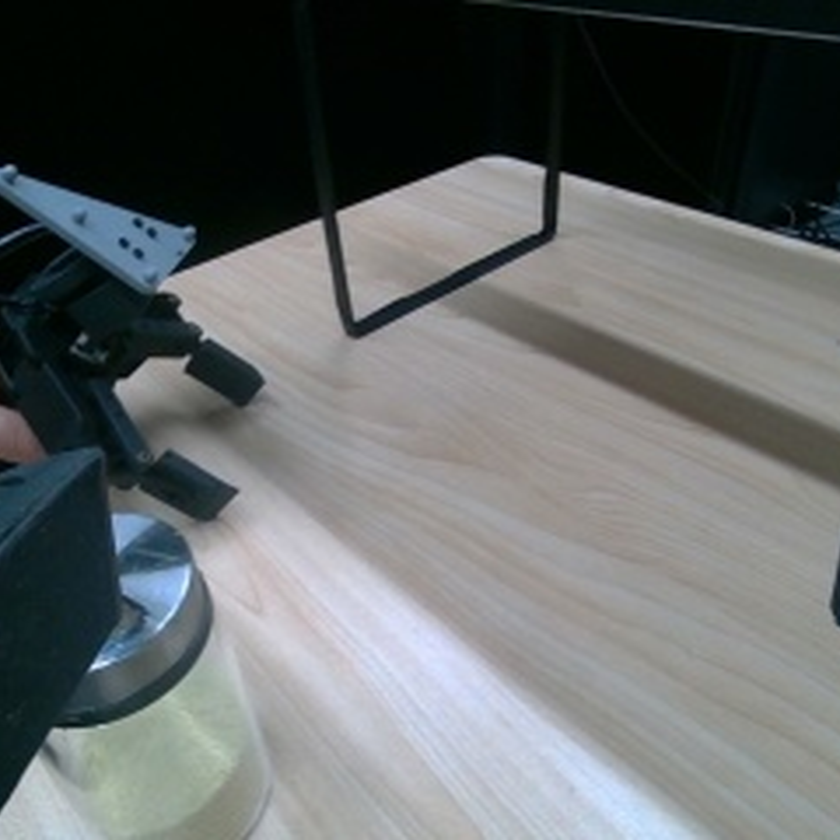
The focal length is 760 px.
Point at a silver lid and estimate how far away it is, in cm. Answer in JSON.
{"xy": [159, 638], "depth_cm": 18.3}
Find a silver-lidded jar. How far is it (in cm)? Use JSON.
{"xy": [152, 754], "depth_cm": 19.3}
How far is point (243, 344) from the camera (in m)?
0.493
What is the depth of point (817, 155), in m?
1.777
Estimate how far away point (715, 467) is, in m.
0.345
